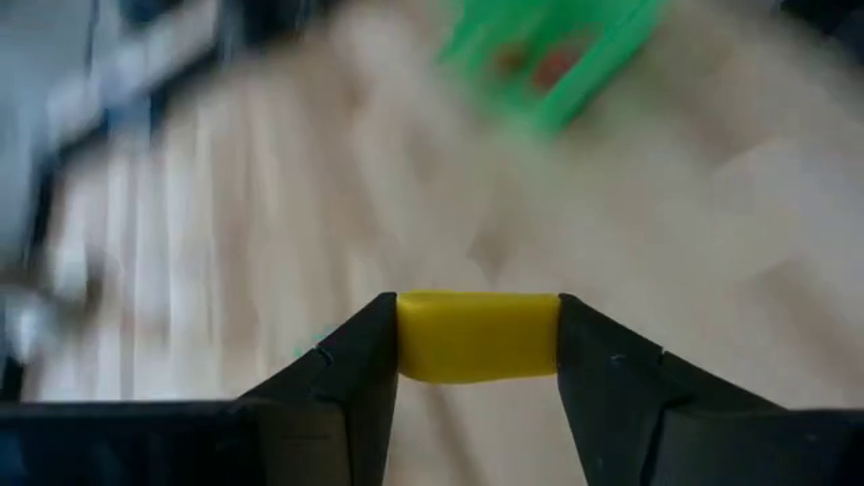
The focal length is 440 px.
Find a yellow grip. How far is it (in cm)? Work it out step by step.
Pixel: (478, 336)
Opposite edges: (398, 337), (555, 337)
Apparent size = 555 − 398 = 157 px
Real size ≈ 3.4 cm
Distance from the camera = focal length × real size / apparent size = 440 × 3.4 / 157 = 9.5 cm
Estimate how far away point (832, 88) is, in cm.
27.7
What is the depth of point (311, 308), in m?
0.350
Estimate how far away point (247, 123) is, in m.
0.495
